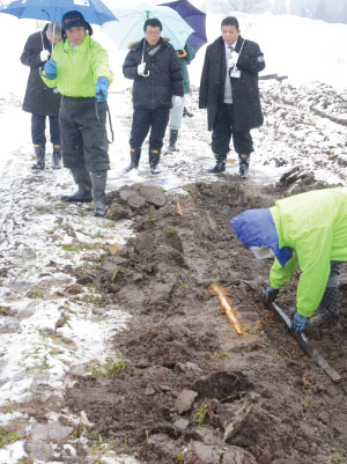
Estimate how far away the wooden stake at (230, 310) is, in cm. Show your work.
Endpoints: (213, 283), (243, 336)
Physical span: about 45.7 cm
Apparent span = sqrt((243 - 213)^2 + (336 - 283)^2) = 61 px
Focal length: about 530 px
Distance from the camera = focal length * physical span / apparent span = 530 * 45.7 / 61 = 397.1 cm
